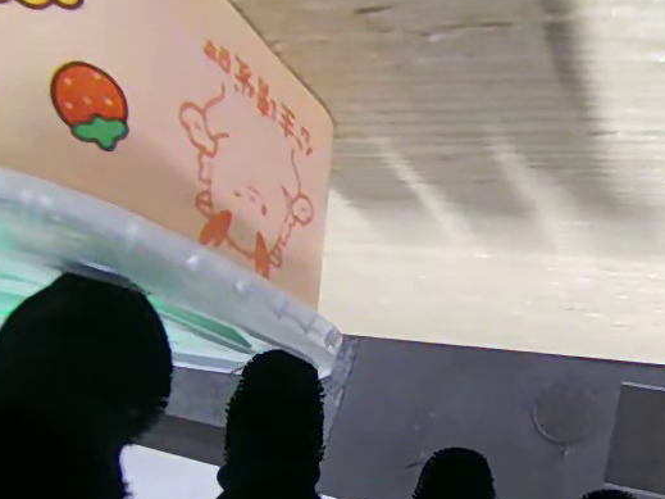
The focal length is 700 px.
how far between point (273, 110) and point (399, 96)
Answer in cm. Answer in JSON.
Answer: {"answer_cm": 3.0}
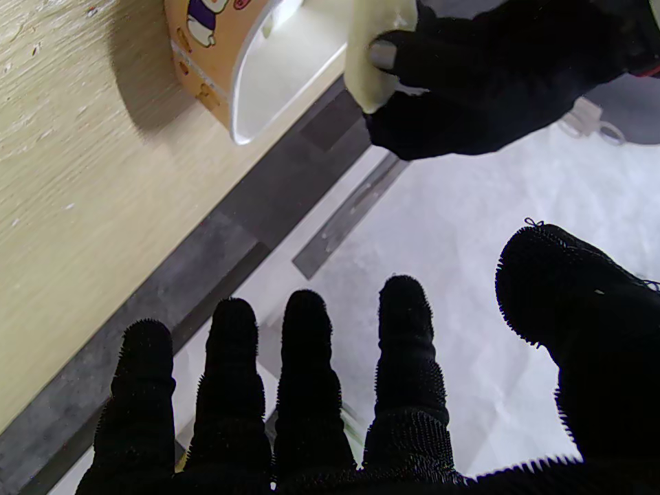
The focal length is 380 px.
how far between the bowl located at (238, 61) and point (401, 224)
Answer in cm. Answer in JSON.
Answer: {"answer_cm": 39.7}
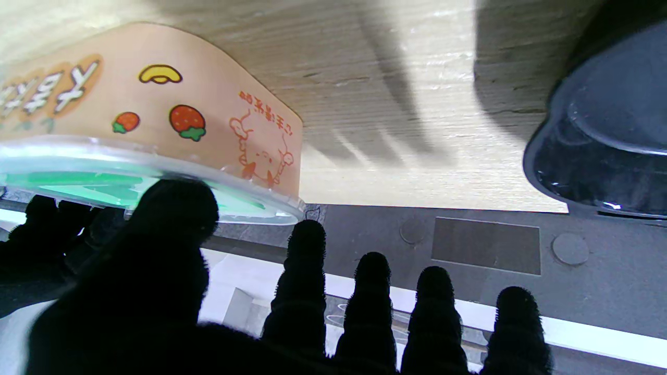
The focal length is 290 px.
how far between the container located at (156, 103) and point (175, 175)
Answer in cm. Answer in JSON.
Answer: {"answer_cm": 2.4}
